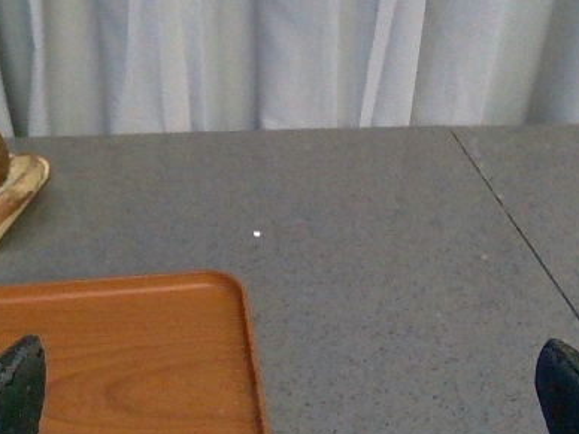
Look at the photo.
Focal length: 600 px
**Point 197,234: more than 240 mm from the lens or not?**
Yes.

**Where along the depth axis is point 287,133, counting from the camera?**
The camera is 725 mm from point 287,133.

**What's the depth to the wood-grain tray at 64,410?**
364 mm.

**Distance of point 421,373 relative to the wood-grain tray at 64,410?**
I'd say 235 mm.

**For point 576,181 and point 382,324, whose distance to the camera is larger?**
Point 576,181 is further away.

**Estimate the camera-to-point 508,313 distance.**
It's about 463 mm away.

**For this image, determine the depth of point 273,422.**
369 mm, roughly.

